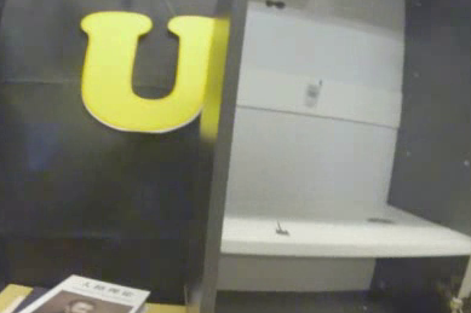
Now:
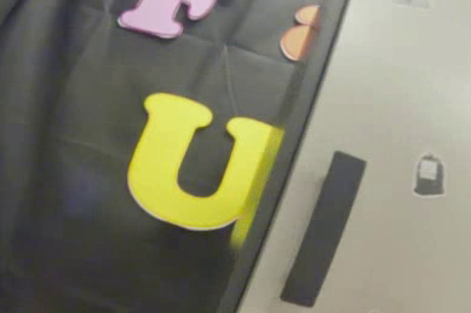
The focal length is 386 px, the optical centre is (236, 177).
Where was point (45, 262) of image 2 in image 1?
[25, 210]
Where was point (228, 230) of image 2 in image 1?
[195, 125]
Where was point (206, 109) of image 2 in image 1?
[144, 17]
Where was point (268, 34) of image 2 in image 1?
out of view
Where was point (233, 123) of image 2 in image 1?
[173, 23]
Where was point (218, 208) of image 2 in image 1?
[179, 106]
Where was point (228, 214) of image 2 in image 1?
[191, 109]
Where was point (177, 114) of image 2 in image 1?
[116, 27]
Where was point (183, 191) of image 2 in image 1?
[140, 97]
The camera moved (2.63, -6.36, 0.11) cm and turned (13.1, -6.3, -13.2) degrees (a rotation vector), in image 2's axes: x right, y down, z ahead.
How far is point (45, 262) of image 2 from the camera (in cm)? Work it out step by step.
Same point in image 1: (25, 210)
Lens distortion: too large to triangulate
Estimated depth: about 83.7 cm
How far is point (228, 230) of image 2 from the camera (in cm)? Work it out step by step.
Same point in image 1: (195, 125)
Lens distortion: too large to triangulate
Estimated depth: about 88.7 cm
